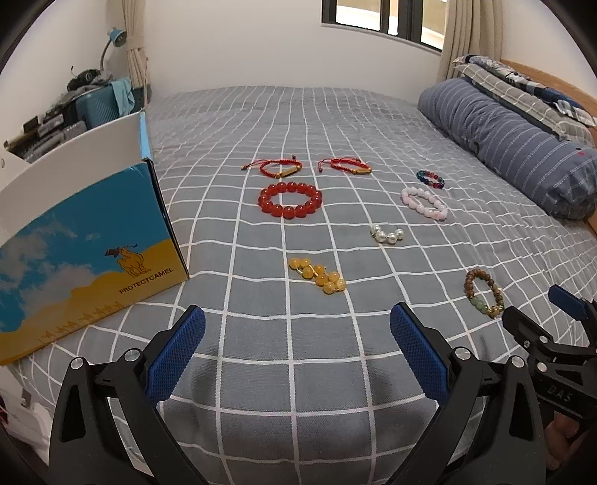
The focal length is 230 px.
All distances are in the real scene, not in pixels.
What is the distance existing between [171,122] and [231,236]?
2.551 ft

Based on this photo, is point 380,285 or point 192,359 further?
point 380,285

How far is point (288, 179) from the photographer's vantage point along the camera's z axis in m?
0.322

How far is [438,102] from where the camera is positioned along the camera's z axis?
720mm

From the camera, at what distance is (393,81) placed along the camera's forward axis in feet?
3.099

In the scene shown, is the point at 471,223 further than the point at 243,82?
No

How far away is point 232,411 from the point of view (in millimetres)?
114

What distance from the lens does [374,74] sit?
930 mm

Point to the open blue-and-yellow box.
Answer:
(93,239)

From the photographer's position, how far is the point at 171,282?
0.588 feet

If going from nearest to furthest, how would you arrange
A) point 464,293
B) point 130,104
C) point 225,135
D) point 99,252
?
point 99,252, point 464,293, point 225,135, point 130,104

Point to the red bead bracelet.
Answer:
[290, 200]

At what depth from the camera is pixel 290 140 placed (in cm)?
48.6

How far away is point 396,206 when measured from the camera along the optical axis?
28.3cm

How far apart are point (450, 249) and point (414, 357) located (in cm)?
20.4

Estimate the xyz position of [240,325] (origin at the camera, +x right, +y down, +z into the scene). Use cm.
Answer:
(-4.2, 6.0, 16.0)

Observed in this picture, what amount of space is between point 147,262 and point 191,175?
0.219 meters

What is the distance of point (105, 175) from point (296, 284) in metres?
0.330

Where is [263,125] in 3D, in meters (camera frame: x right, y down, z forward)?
(-0.097, -0.351, 0.603)
